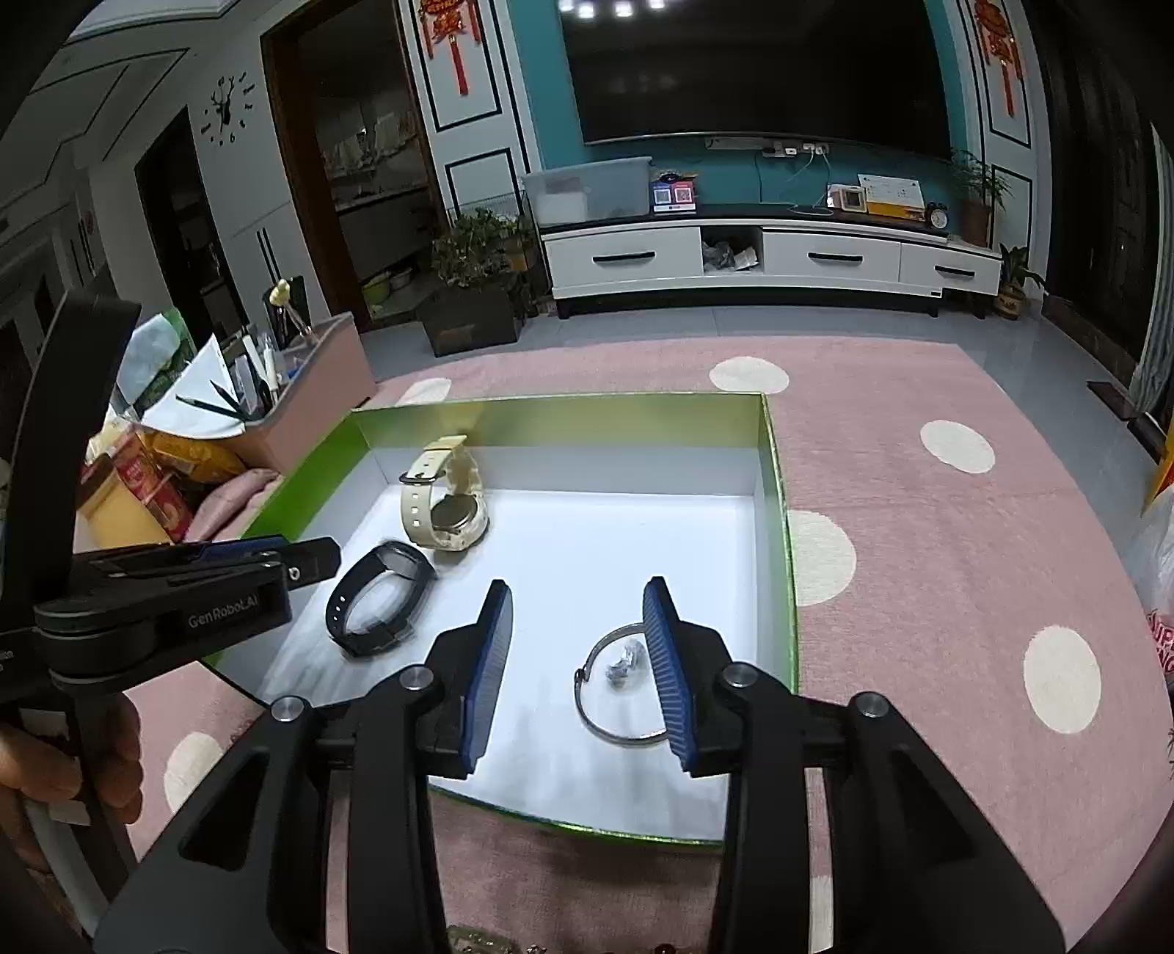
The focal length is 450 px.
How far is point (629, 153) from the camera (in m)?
1.541
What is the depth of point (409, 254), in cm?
314.0
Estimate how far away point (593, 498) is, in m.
0.286
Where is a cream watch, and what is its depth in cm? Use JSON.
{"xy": [454, 525], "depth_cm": 26.3}
